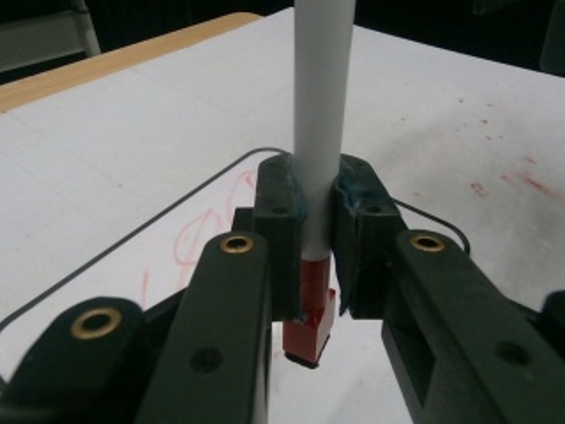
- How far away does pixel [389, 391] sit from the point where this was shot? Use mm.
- 157 millimeters.
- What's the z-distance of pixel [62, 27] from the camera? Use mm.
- Looks like 1470 millimeters.
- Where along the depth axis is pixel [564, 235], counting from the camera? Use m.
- Approximately 0.23 meters.
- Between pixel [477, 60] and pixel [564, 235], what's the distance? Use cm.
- Somewhere around 29 centimeters.
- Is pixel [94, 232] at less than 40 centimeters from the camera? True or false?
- true
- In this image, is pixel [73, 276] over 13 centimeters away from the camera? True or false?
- true
